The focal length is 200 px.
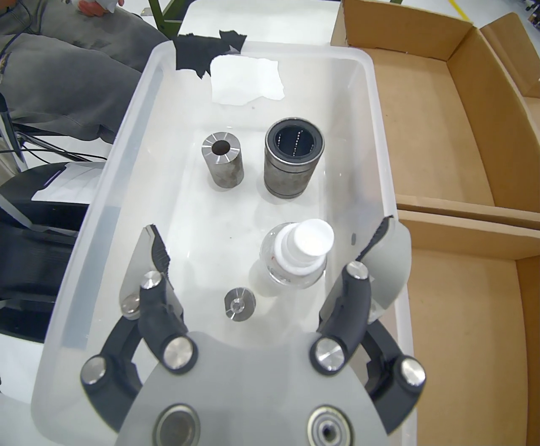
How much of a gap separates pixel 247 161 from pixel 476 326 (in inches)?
12.07

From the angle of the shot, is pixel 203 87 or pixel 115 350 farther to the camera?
pixel 203 87

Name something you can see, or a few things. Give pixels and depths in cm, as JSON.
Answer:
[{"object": "small steel disc", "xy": [238, 304], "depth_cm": 15.6}, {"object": "white paper scrap", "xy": [247, 82], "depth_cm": 20.5}]

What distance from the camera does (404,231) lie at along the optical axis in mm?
89

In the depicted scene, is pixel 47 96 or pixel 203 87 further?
pixel 47 96

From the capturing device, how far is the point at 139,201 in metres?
0.17

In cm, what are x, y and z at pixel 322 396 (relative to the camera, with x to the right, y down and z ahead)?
(1.5, 4.7, 5.0)

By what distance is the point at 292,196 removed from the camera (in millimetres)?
225

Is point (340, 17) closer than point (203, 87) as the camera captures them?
No

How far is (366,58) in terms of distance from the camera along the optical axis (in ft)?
0.55

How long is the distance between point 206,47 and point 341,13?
22.3cm

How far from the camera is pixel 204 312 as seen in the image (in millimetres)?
195

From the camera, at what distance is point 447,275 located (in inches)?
7.92

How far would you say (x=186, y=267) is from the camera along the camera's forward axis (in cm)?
20.8

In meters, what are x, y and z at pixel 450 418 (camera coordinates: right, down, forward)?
(0.174, 0.188, 0.158)

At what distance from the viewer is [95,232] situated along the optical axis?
120 mm

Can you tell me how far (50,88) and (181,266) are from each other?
0.43 m

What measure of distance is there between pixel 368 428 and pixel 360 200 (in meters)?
0.14
